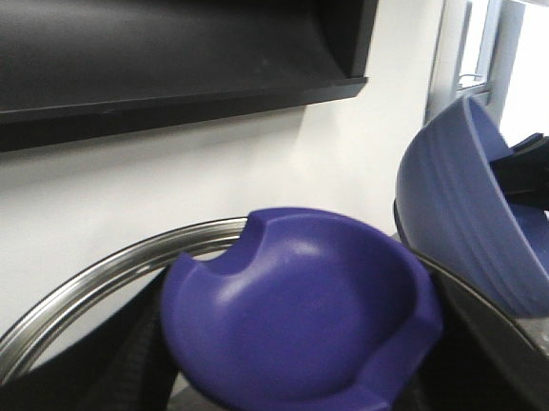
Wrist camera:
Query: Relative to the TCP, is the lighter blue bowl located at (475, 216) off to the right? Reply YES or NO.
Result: YES.
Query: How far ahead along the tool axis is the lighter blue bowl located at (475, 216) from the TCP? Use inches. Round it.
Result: Approx. 5 inches.
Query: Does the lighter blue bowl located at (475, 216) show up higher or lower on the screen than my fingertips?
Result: Higher.
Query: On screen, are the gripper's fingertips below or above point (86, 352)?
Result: Above.
